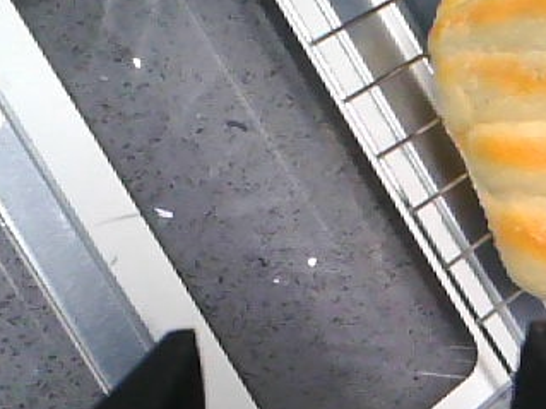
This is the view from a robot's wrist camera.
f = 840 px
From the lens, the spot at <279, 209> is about 355 millimeters away.
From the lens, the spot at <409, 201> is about 338 millimeters away.
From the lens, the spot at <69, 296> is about 290 millimeters away.
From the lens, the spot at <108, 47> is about 341 millimeters away.
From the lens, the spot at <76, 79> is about 335 millimeters away.
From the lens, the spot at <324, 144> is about 368 millimeters away.
